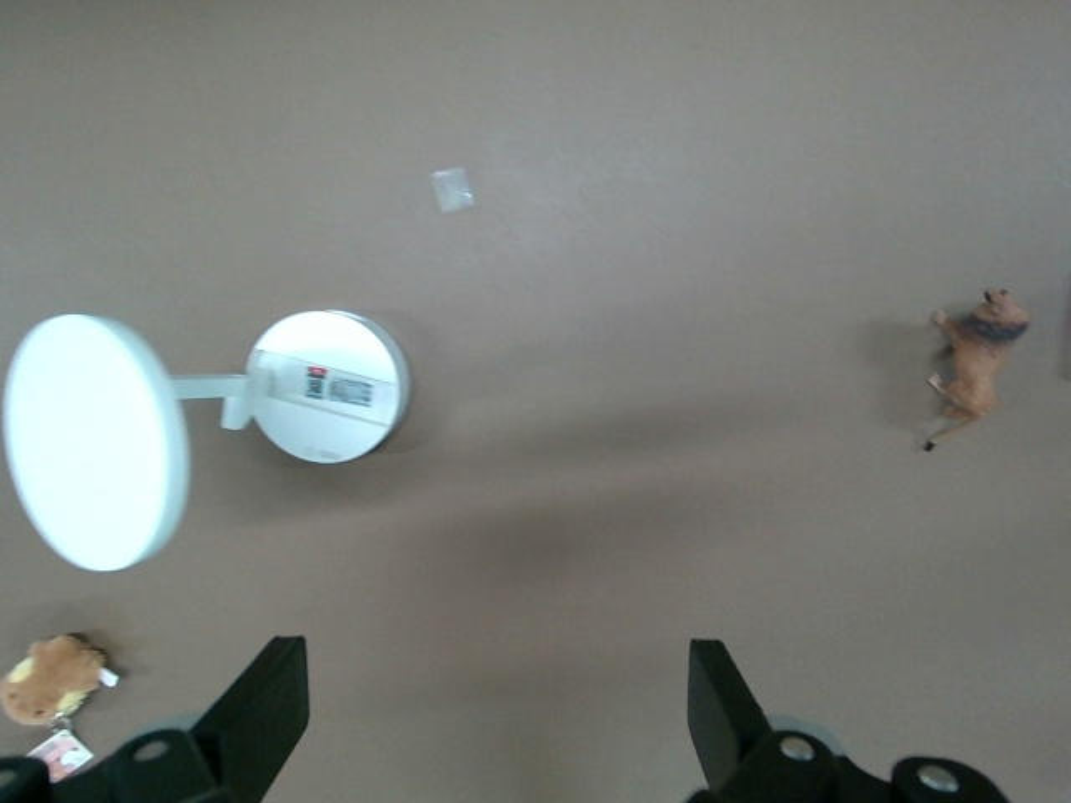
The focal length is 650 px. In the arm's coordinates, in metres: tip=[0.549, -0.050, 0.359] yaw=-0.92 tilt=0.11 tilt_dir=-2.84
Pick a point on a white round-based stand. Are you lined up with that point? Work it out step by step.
White round-based stand: at (94, 425)
Where the gripper would land: (544, 400)
Error right in the picture ≈ -0.193 m
Error up in the picture ≈ 0.034 m, after correcting for the viewing angle (in raw pixels, the point is below the landing spot)
Picture right, in the arm's axes = (cos(yaw), sin(yaw)) = (cos(-0.92), sin(-0.92)) = (0.606, -0.796)
Picture up, in the arm's axes = (-sin(yaw), cos(yaw)) = (0.796, 0.606)
Move = error right × picture right + error up × picture up = -0.193 × (0.606, -0.796) + 0.034 × (0.796, 0.606) = (-0.090, 0.174) m
New position = tip + move = (0.549, -0.050) + (-0.090, 0.174) = (0.459, 0.124) m
Distance to move = √((-0.090)² + 0.174²) = 0.196 m
Lined up (within 0.02 m)? 0.196 ≥ 0.02, so no
